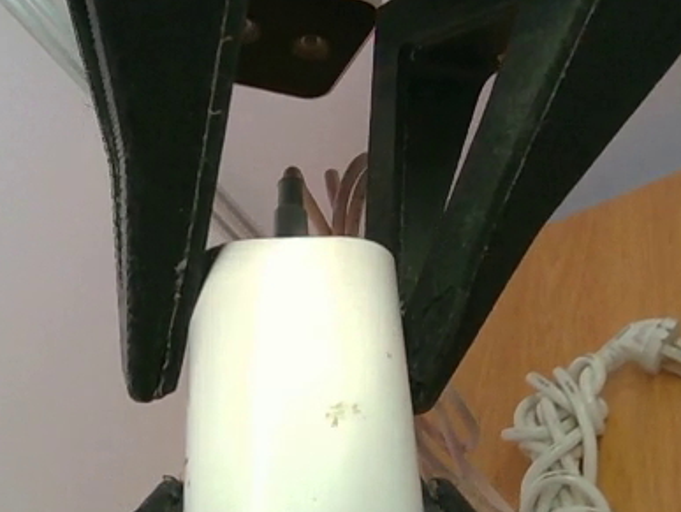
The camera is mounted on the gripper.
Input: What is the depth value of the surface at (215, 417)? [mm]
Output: 76 millimetres
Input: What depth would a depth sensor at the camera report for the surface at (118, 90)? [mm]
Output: 73 millimetres
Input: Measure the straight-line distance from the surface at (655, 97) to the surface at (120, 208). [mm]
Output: 595 millimetres
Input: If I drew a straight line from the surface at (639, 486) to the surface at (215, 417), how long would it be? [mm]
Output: 361 millimetres
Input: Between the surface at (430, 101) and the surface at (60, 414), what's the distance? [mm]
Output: 568 millimetres
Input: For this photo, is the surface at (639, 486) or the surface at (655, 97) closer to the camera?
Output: the surface at (639, 486)
